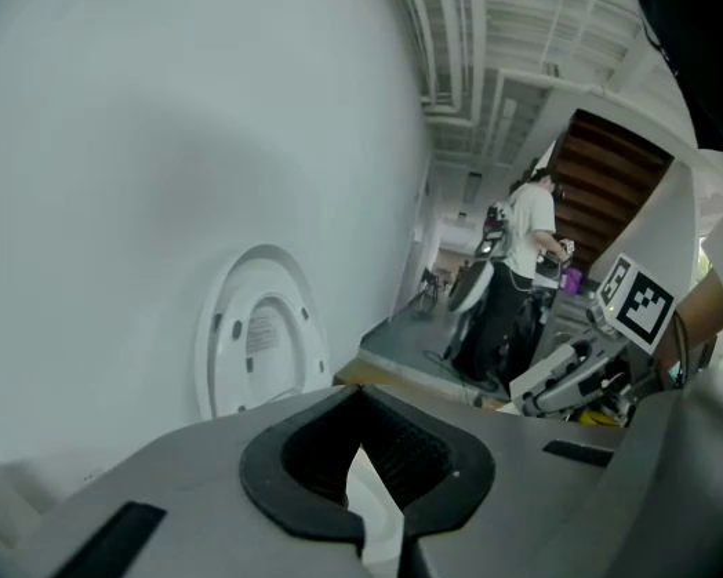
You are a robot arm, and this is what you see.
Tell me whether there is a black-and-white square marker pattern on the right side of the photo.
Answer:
Yes, a black-and-white square marker is visible on a white block on the right.
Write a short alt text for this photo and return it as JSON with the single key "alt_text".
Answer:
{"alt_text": "Fisheye view from a gripper beside a white wall, with a white toilet seat on the left and a person in a white T-shirt standing in the background."}
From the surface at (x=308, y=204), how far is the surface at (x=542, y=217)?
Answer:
135.1 centimetres.
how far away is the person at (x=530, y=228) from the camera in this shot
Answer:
108.8 centimetres.
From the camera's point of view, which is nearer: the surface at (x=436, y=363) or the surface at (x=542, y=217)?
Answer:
The surface at (x=542, y=217).
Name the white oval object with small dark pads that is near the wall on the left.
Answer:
It is a toilet seat.
